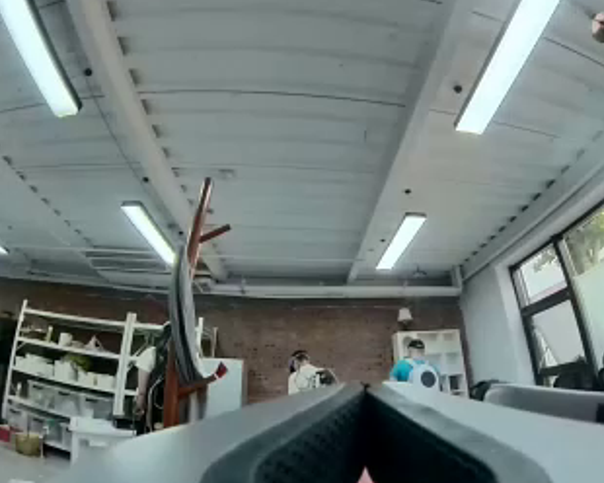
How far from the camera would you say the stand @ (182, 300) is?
~0.7 m
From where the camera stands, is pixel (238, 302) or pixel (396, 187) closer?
Pixel (396, 187)
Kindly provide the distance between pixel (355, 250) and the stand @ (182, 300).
~3.4 m
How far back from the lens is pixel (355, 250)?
~3.9 m
